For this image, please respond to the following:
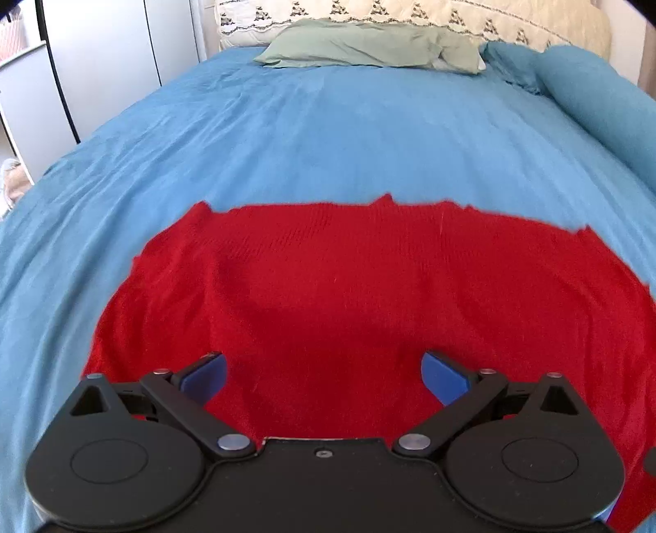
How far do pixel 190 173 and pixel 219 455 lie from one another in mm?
322

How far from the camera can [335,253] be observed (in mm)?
211

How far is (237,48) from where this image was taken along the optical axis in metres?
0.882

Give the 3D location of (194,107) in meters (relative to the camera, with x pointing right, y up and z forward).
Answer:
(-0.246, 0.333, 0.462)

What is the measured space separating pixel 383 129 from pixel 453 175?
12.8 centimetres

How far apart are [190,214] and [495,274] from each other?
251 mm

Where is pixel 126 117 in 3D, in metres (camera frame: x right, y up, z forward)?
(-0.420, 0.355, 0.468)

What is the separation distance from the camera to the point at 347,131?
14.00 inches

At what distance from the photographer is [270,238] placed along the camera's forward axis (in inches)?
8.75

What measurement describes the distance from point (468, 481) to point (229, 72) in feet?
2.917

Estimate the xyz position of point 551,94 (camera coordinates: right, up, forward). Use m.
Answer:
(0.678, 0.576, 0.590)

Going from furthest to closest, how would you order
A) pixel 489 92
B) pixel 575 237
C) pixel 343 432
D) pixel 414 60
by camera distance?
pixel 414 60
pixel 489 92
pixel 575 237
pixel 343 432

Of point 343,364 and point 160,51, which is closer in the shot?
point 343,364

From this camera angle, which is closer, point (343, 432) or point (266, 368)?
point (343, 432)

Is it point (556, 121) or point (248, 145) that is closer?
point (248, 145)

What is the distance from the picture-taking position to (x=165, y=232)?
0.748ft

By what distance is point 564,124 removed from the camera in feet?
1.538

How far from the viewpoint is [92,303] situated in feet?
0.642

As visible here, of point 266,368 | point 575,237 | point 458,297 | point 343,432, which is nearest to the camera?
point 343,432

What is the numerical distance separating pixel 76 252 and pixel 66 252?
1.9 centimetres

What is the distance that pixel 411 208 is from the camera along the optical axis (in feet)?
0.809

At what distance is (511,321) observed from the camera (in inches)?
6.78

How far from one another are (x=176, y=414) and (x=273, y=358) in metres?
0.096
